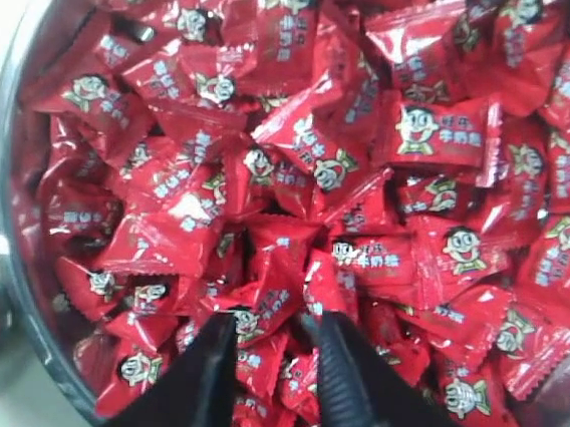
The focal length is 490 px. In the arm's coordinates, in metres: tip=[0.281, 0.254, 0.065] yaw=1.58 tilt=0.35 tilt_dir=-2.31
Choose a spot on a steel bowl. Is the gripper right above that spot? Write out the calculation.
Steel bowl: at (51, 21)
Where the gripper would land: (313, 293)
Gap right in the picture ≈ -0.100 m
Gap up in the picture ≈ 0.093 m
Picture right, in the arm's axes = (cos(yaw), sin(yaw)) = (cos(1.58), sin(1.58)) = (-0.009, 1.000)
Picture up, in the arm's axes = (-sin(yaw), cos(yaw)) = (-1.000, -0.009)
Move = gap right · picture right + gap up · picture up = -0.100 · (-0.009, 1.000) + 0.093 · (-1.000, -0.009) = (-0.092, -0.101) m
Goal = tip + move = (0.281, 0.254) + (-0.092, -0.101) = (0.189, 0.153) m
Length of the move = √((-0.092)² + (-0.101)²) = 0.137 m
Lined up (within 0.02 m)? 0.137 ≥ 0.02, so no
